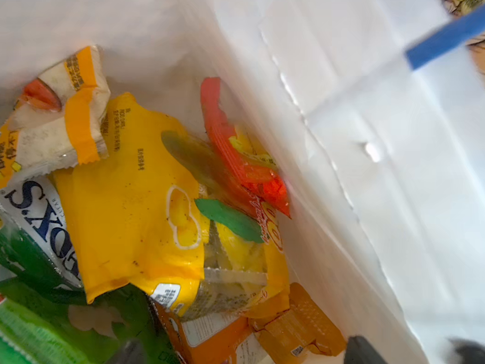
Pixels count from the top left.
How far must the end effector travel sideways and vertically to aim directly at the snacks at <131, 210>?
2.3 inches left, 0.0 inches up

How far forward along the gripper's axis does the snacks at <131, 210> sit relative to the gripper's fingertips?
3.1 inches

